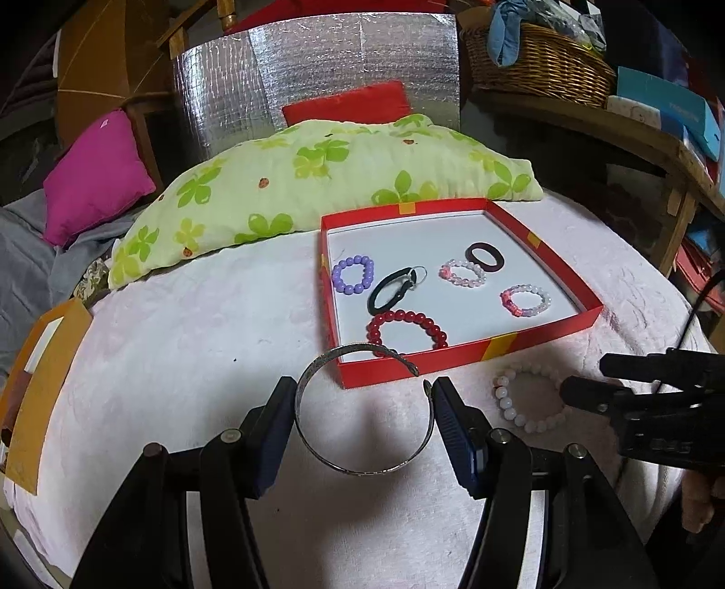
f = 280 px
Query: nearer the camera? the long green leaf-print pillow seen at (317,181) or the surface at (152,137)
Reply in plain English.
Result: It's the long green leaf-print pillow seen at (317,181).
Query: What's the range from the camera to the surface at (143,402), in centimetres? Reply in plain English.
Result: Depth: 20.7 cm.
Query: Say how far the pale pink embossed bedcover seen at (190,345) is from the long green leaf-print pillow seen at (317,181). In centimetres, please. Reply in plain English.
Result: ~30.5 cm
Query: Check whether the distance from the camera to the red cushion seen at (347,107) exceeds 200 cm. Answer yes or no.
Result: No
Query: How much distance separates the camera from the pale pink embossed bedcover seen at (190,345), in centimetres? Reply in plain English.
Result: The camera is 26.2 cm from the pale pink embossed bedcover seen at (190,345).
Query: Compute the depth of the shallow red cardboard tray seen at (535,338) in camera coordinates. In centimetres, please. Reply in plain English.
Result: 20.4 cm, roughly.
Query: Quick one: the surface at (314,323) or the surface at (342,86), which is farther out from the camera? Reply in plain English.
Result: That would be the surface at (342,86).
